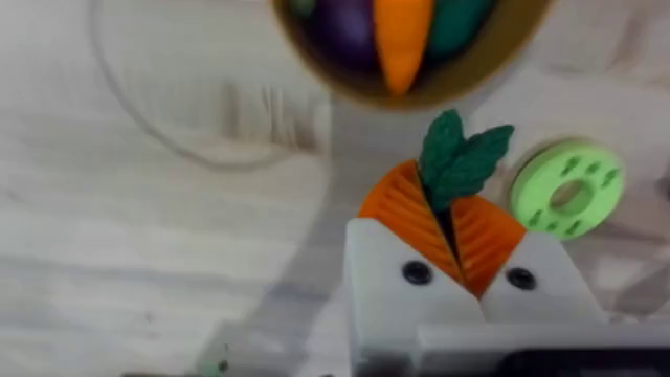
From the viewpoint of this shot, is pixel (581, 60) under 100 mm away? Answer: No.
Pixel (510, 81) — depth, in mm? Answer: 304
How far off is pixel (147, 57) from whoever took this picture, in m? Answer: 0.288
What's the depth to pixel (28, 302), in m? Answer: 0.361
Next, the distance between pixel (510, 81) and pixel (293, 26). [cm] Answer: 18.7
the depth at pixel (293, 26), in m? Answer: 0.213
